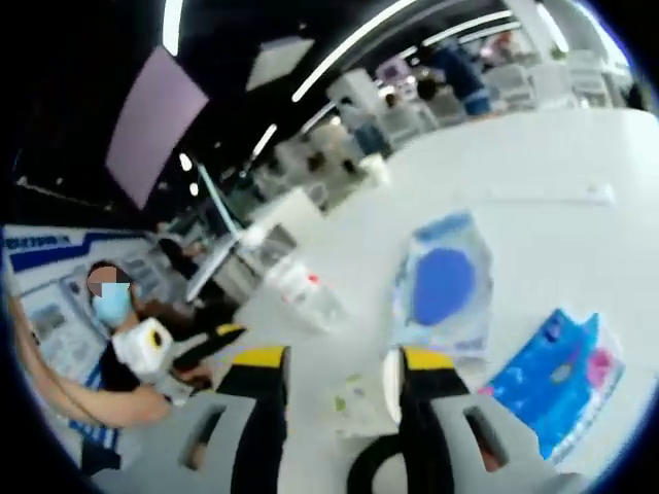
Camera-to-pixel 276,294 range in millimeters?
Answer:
Around 507 millimetres.
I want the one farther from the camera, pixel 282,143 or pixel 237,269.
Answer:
Pixel 282,143.
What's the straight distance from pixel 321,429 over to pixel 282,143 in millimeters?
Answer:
Around 5215 millimetres.
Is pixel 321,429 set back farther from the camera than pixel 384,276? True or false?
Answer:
False.
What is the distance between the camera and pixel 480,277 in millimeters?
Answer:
Around 201 millimetres.
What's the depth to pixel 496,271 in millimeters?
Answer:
Around 204 millimetres.
